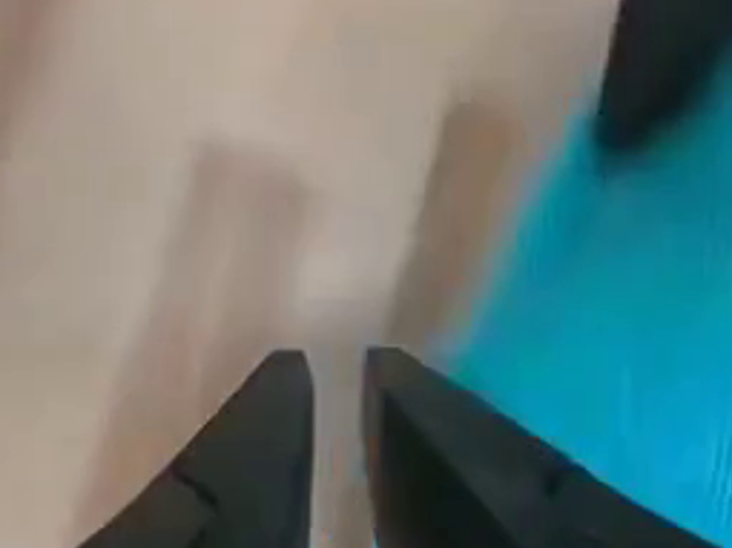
Operator: So is the surface at (443, 4) further from the camera than 9 cm, would you say?
Robot: yes
Operator: Next: the surface at (205, 523) or the surface at (575, 294), which is closer to the camera?
Robot: the surface at (205, 523)
Operator: i need the depth for the surface at (515, 339)
(Unit: cm)
Robot: 18.0 cm
